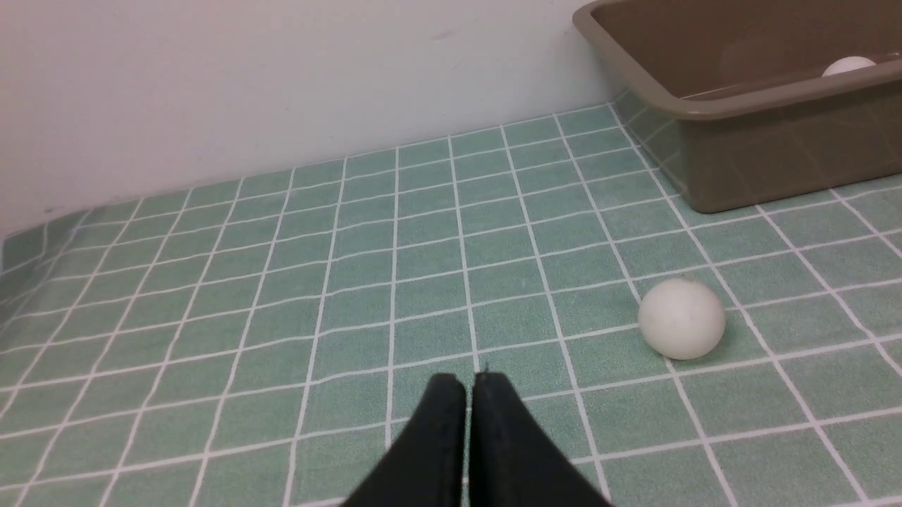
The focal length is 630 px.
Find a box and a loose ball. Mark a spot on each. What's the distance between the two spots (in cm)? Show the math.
Box: at (746, 151), depth ≈ 36.8 cm
Loose ball: at (681, 318), depth ≈ 30.3 cm
Gap across the image ≈ 10.9 cm
Depth gap = 36.8 - 30.3 = 6.5 cm
Distance = √(gap across the image² + depth gap²) = √(10.9² + 6.5²) = 12.7 cm
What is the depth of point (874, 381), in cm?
28.7
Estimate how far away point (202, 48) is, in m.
0.498
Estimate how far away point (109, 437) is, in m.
0.341
